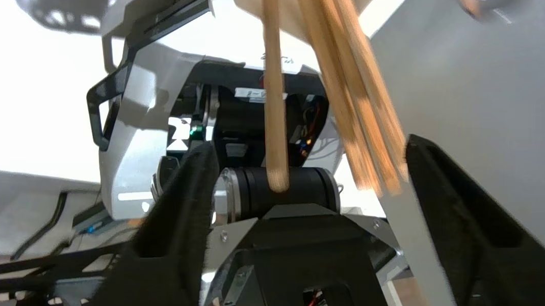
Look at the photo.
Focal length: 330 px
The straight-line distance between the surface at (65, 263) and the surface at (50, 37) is 56.6 centimetres.
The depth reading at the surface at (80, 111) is 84.8 centimetres.
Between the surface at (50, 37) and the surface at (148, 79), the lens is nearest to the surface at (148, 79).
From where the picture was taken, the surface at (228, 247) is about 38.1 centimetres away.
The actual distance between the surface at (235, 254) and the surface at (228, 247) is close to 1.2 centimetres.
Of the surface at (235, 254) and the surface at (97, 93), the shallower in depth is the surface at (235, 254).
